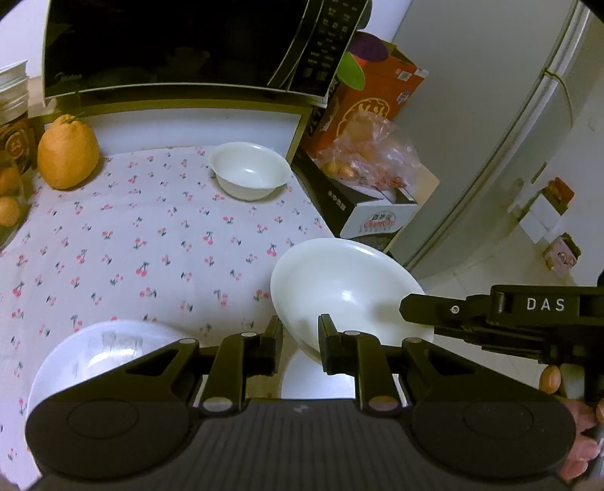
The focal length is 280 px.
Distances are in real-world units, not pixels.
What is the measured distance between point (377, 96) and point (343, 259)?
1.838ft

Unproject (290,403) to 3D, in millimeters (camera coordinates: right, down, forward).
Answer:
(-2, 35, 60)

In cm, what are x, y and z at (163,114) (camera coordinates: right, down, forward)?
(-21.2, -22.0, 35.8)

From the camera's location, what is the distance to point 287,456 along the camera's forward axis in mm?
43

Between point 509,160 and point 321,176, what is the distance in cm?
47.4

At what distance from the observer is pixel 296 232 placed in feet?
1.175

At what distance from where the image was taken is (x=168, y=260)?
26.9 cm

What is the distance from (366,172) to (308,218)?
0.306 m

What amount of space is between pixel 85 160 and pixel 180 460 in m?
0.368

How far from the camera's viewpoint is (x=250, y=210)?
363 millimetres

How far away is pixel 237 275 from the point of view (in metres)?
0.288

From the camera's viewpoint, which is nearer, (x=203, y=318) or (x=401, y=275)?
(x=401, y=275)

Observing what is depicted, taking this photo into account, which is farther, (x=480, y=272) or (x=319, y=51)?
(x=480, y=272)

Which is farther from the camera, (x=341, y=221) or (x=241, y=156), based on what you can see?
(x=341, y=221)

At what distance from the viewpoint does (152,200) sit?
0.312 m

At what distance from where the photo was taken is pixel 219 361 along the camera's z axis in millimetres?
79

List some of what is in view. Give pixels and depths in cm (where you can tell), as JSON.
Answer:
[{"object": "wide white bowl", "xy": [347, 291], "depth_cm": 21.3}, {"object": "small white bowl", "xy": [251, 175], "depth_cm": 40.1}, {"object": "white plate", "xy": [102, 355], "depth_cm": 16.1}, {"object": "fridge", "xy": [510, 113], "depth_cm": 45.2}, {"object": "large orange fruit", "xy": [68, 153]}, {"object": "microwave", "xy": [189, 49], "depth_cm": 26.2}]

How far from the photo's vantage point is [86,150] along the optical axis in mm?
256
